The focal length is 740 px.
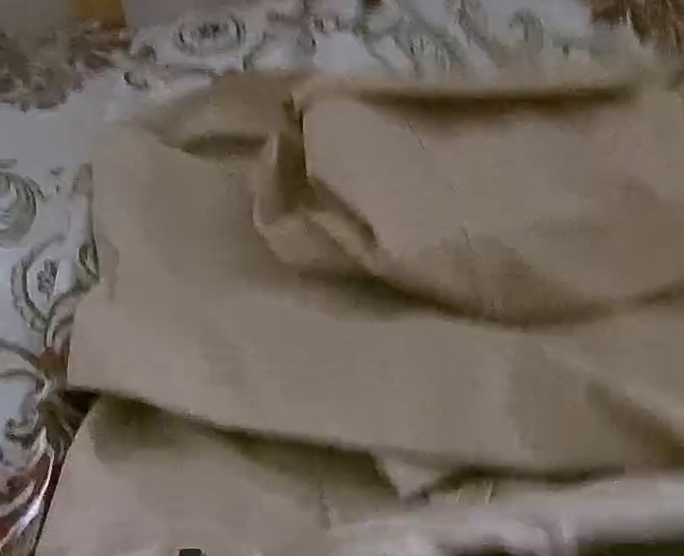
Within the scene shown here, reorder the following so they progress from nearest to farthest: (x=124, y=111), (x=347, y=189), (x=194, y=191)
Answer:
(x=347, y=189)
(x=194, y=191)
(x=124, y=111)

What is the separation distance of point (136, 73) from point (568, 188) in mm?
353

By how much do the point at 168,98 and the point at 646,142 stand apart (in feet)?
1.063

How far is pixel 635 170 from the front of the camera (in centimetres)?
38.0

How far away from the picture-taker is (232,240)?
406mm

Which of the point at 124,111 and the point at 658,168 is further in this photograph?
the point at 124,111

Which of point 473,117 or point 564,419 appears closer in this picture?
point 564,419

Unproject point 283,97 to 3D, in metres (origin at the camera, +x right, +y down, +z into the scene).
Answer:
(-0.036, -0.119, 0.472)

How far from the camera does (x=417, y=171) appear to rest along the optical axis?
15.10 inches

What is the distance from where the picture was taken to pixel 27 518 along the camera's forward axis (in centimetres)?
25.7

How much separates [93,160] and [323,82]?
158 millimetres

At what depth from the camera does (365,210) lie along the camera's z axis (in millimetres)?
367

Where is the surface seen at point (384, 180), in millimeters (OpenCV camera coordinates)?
(22, -51, 379)

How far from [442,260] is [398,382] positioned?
68 mm

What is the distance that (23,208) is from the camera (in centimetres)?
44.4

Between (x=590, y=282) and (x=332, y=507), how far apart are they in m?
0.179

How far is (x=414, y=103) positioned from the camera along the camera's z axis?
42.1cm

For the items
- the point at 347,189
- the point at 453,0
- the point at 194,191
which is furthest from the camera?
the point at 453,0

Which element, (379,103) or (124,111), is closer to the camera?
(379,103)

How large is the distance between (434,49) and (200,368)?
36.1 cm

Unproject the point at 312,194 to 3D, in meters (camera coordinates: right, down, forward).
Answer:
(-0.016, -0.046, 0.400)

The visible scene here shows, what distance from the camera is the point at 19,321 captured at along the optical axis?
14.30 inches

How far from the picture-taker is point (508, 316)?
0.357 meters
